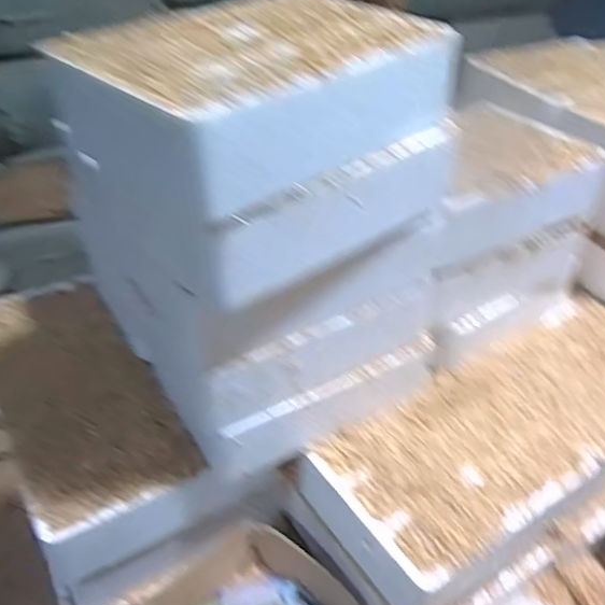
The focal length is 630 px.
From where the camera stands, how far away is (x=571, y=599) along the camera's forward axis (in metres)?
0.716

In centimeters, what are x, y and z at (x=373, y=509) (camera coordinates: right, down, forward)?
(6.4, 18.9, 56.4)

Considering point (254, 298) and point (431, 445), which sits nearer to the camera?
point (254, 298)

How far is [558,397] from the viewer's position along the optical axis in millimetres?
675

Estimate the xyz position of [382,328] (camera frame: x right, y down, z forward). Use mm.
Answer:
(76, 25, 587)

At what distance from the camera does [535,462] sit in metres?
0.615

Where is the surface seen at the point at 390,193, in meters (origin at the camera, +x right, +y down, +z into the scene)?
(0.067, -0.083, 0.476)

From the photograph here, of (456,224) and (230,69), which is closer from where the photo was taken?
(230,69)

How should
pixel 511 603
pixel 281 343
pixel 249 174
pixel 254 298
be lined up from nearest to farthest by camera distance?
pixel 249 174, pixel 254 298, pixel 281 343, pixel 511 603

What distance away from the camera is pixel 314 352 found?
0.545m

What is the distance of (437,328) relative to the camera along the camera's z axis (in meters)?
0.641

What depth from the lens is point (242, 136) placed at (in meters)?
0.362

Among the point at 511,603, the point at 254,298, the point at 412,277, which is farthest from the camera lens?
the point at 511,603

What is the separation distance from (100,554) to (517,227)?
500 mm

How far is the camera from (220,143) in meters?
0.354

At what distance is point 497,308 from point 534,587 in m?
0.344

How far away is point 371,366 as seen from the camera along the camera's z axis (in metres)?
0.604

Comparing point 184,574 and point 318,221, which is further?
point 184,574

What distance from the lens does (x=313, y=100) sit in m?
0.390

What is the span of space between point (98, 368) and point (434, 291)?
1.210ft

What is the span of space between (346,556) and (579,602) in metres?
0.325

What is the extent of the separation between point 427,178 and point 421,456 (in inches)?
10.70

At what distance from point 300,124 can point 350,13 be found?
0.544 feet
